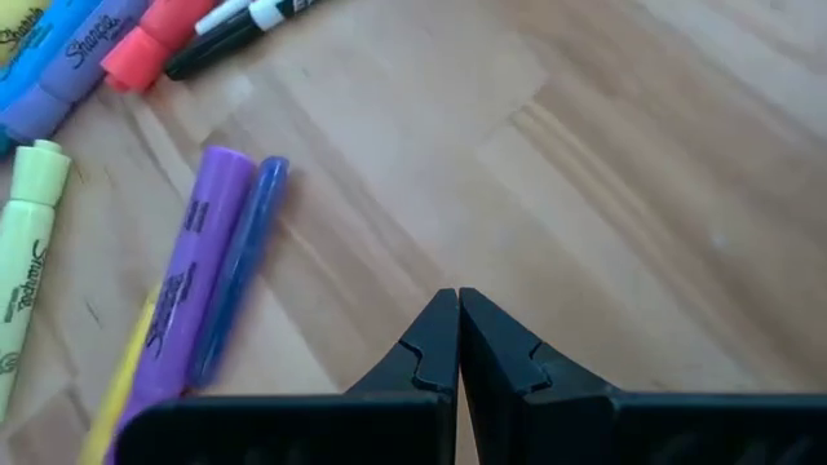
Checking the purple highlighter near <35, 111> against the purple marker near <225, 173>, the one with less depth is the purple marker.
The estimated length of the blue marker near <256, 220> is 3.5 inches.
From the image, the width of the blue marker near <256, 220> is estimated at 0.5 inches.
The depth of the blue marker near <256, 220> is 6.0 inches.
